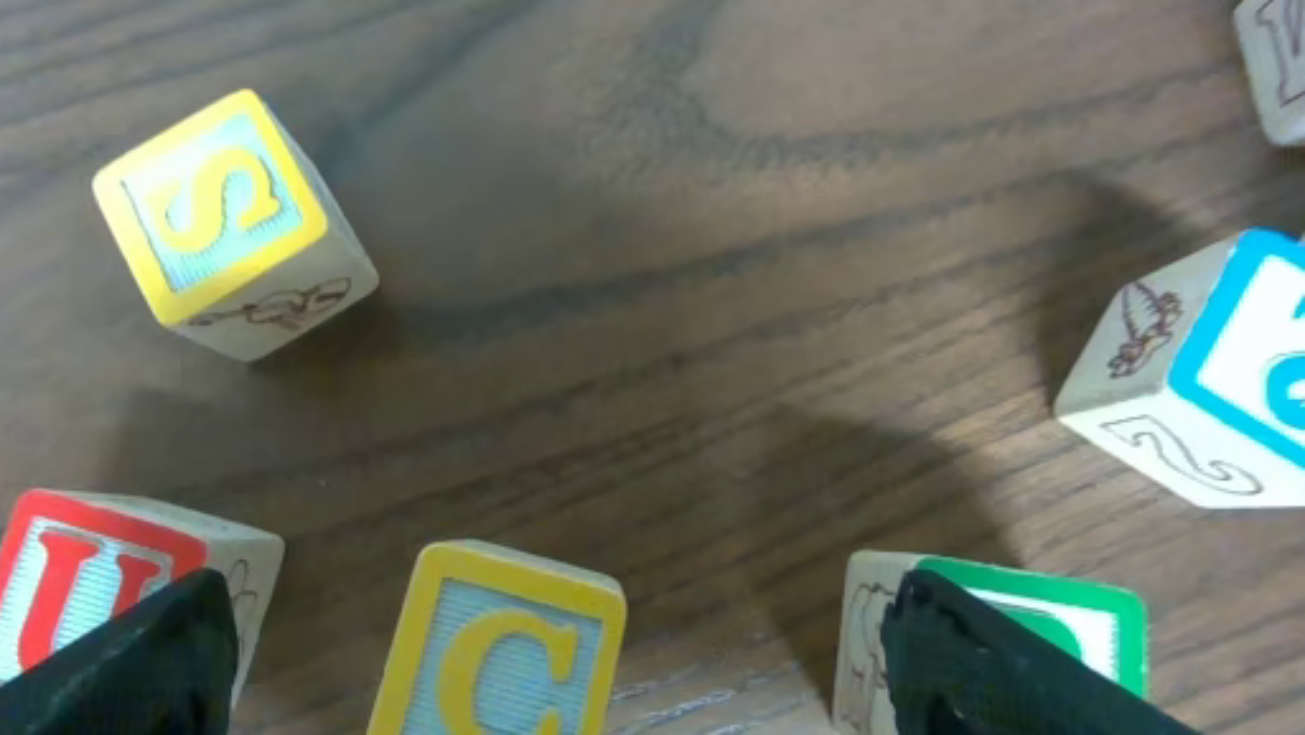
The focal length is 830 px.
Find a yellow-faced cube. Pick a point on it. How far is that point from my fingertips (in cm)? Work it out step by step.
Where the fingertips would meet: pixel (545, 622), depth ≈ 9.5 cm
Yellow-faced cube: pixel (499, 675), depth ≈ 10.9 cm
Ahead = object depth - fingertip depth = 10.9 - 9.5 = 1.4 cm
Right of the fingertips ≈ -0.6 cm
Down from the fingertips ≈ 1.2 cm
Total distance = sqrt(ahead^2 + right^2 + down^2) = sqrt(1.4^2 + (-0.6)^2 + 1.2^2) = 1.9 cm
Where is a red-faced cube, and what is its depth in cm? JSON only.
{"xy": [97, 548], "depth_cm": 11.6}
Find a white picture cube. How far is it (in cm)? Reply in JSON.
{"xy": [1212, 390], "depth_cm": 11.3}
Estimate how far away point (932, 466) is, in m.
0.142
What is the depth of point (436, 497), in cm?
14.5
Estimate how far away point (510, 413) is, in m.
0.148
